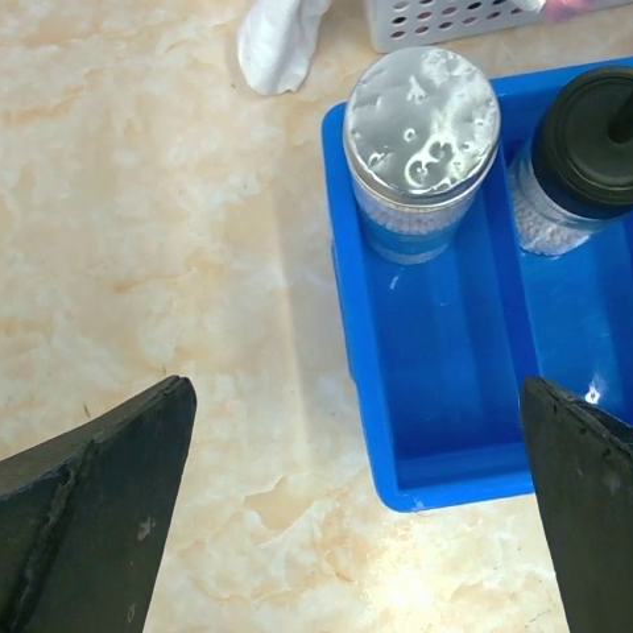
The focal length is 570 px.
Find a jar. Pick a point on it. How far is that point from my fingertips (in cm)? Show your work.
Where the fingertips would meet: at (354, 391), depth ~ 14.9 cm
Jar: at (421, 131), depth ~ 20.4 cm
Forward = object depth - fingertip depth = 20.4 - 14.9 = 5.5 cm
Right of the fingertips ~ 2.4 cm
Down from the fingertips ~ -8.6 cm
Total distance = sqrt(forward**2 + right**2 + down**2) = sqrt(5.5**2 + 2.4**2 + (-8.6)**2) = 10.5 cm
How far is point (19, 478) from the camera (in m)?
0.081
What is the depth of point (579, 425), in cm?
11.1
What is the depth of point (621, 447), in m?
0.095
